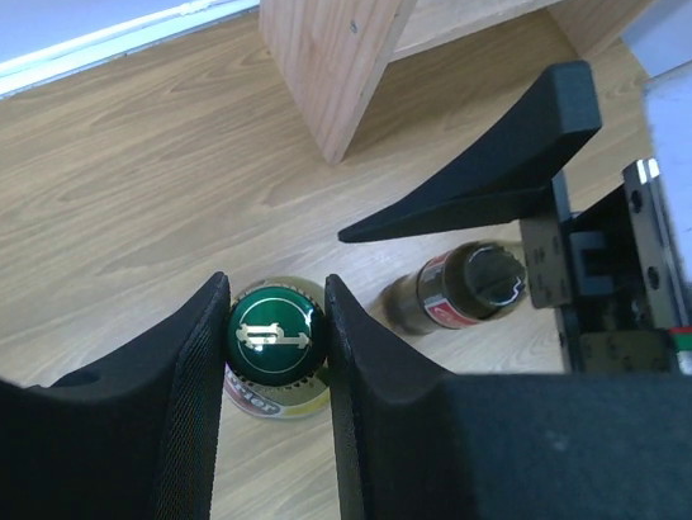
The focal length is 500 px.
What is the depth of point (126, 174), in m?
0.548
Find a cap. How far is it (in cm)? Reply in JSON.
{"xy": [278, 326], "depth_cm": 10.1}
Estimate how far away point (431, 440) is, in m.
0.031
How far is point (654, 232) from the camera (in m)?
0.124
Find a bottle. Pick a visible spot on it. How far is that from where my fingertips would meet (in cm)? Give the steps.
Where the fingertips would meet: at (276, 284), depth: about 14.9 cm
Bottle: at (469, 286), depth: about 35.2 cm
Forward = object depth - fingertip depth = 35.2 - 14.9 = 20.3 cm
Right of the fingertips: about 12.9 cm
Down from the fingertips: about 2.7 cm
Total distance = sqrt(forward^2 + right^2 + down^2) = sqrt(20.3^2 + 12.9^2 + 2.7^2) = 24.2 cm
